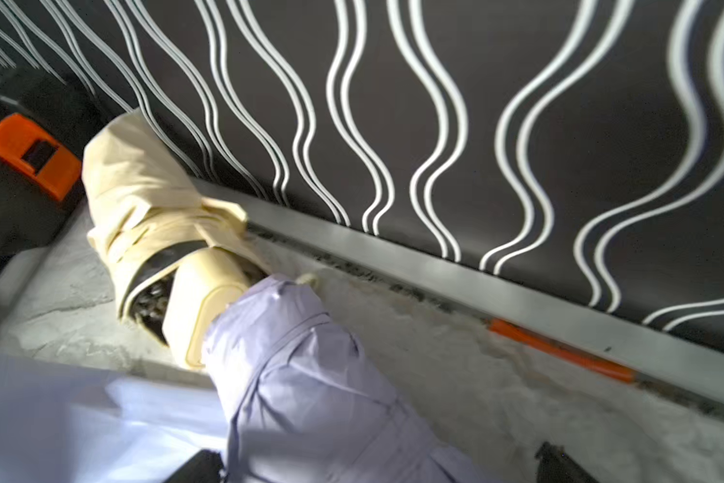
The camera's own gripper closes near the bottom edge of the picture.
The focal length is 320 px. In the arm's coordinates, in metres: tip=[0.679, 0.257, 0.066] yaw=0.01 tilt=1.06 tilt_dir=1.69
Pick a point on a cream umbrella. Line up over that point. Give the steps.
Cream umbrella: at (147, 216)
Going straight down, the gripper lands at: (403, 482)
Error right in the picture ≈ -0.120 m
Error up in the picture ≈ 0.107 m
Picture right, in the arm's axes = (cos(yaw), sin(yaw)) = (cos(0.01), sin(0.01)) = (1.000, 0.010)
Picture up, in the arm's axes = (-sin(yaw), cos(yaw)) = (-0.010, 1.000)
Move = error right × picture right + error up × picture up = -0.120 × (1.000, 0.010) + 0.107 × (-0.010, 1.000) = (-0.121, 0.106) m
New position = tip + move = (0.679, 0.257) + (-0.121, 0.106) = (0.558, 0.363) m
Length of the move = √((-0.121)² + 0.106²) = 0.161 m
Lined up before moving (within 0.02 m)? 0.161 ≥ 0.02, so no
